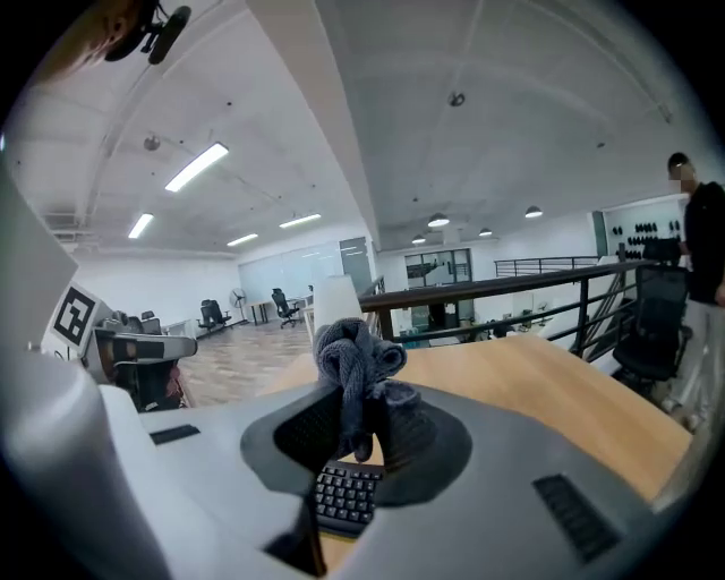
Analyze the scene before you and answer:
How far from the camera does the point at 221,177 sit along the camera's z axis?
8.062 feet

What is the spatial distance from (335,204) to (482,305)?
6599mm

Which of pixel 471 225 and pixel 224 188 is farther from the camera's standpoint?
pixel 471 225

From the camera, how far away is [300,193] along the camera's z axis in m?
3.931

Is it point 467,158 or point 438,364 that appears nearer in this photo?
point 438,364

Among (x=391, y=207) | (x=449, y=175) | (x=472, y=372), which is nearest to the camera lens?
(x=472, y=372)

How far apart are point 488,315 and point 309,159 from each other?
25.298 feet

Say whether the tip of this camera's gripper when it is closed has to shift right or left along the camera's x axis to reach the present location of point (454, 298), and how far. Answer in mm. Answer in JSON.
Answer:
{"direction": "right", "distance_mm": 446}

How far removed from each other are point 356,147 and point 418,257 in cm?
627.9

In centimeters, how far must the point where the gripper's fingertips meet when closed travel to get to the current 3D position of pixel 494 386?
53.9

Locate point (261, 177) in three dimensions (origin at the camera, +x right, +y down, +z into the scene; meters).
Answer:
(-2.139, -2.488, 2.917)

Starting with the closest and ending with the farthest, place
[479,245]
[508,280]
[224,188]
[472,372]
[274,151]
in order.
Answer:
[472,372] → [508,280] → [274,151] → [224,188] → [479,245]

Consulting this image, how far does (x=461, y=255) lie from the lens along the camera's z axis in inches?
253.02

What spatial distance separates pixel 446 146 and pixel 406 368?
12.543 ft

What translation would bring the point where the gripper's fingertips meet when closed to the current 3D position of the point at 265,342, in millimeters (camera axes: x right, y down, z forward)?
(-2099, 1000, 3292)

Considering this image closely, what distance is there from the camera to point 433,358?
0.640 meters

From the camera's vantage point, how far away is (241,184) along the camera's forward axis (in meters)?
2.916

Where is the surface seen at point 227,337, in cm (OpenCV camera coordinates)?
(-384.9, 121.3, 409.5)

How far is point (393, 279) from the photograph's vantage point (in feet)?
23.441

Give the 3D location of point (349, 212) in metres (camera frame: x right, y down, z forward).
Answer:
(-0.386, -2.509, 4.940)

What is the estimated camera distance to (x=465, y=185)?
3.745 meters

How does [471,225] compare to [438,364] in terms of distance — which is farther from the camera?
[471,225]

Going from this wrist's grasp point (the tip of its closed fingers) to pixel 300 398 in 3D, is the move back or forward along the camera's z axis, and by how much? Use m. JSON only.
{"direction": "back", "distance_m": 0.035}

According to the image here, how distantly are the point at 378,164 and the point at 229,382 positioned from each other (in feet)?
15.021

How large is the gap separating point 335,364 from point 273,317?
20.487 feet

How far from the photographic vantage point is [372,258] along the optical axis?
507.8cm

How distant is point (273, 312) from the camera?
17.927ft
